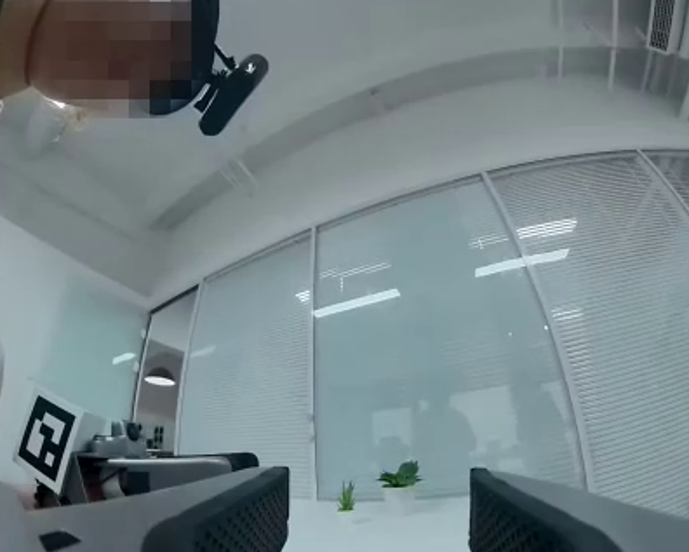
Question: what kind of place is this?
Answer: it looks like an office with glass partition walls and blinds.

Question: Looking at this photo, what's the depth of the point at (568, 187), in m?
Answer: About 1.150 metres

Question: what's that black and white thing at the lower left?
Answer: it's a square marker with a blocky black and white pattern, like a fiducial tag.

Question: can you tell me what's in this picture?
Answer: a gripper's two dark textured jaws reach toward small green plants on a white surface, with glass partition walls and blinds behind them and a blurred-out face at the top left.

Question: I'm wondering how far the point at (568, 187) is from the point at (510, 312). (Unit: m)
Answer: About 0.848 metres

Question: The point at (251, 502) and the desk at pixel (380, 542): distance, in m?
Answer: About 0.598 metres

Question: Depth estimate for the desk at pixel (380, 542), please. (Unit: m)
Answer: About 0.382 metres

